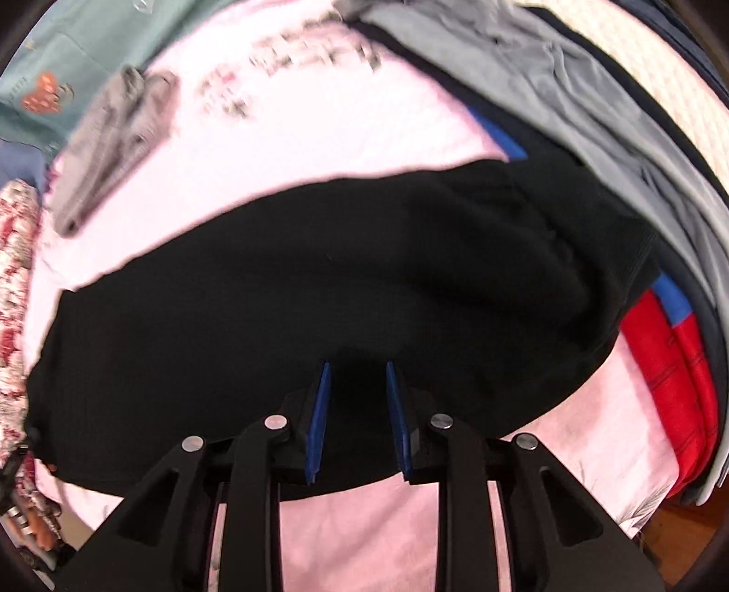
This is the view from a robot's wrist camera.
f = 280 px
Pixel (470,118) from the pants at (318,291), distance, in mm? Tell me briefly.
Looks like 185 millimeters.
Give the depth of pixel (135,328) relative to the camera. In mm, please. Tell me briefly.
Roughly 165 millimeters.
Looking at this photo, what's the depth of pixel (470,118), in mm? Answer in a sentence.
It's roughly 187 millimeters from the lens.
Is the pants at (318,291) more distant from the camera than 200 millimeters?
No
What's the distance to pixel (561,244) from the camera position, in mm? Answer in a sentence.
Its depth is about 129 millimeters.
Please verify whether the lens is less than 100 millimeters from pixel (138,223).
No
What's the camera's distance to pixel (367,258), in mm? Tell me briefly.
About 144 millimeters from the camera.
Between pixel (138,223) and pixel (367,258), how far is it, in mm? Answer in a sentence.
I get 258 millimeters.
